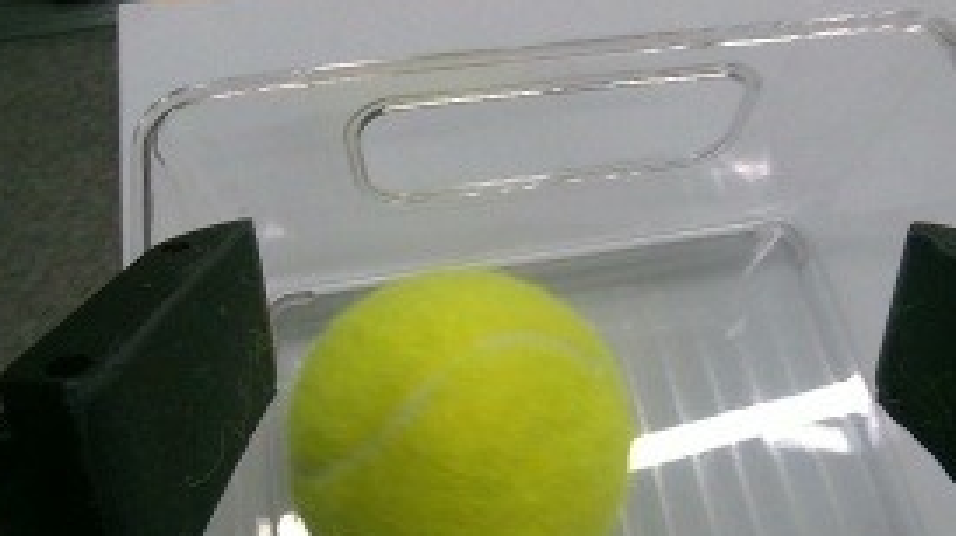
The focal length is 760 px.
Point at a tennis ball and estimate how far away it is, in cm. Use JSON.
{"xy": [460, 418], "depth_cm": 12.9}
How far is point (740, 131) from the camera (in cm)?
17.7
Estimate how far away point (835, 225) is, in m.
0.214
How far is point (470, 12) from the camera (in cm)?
24.8
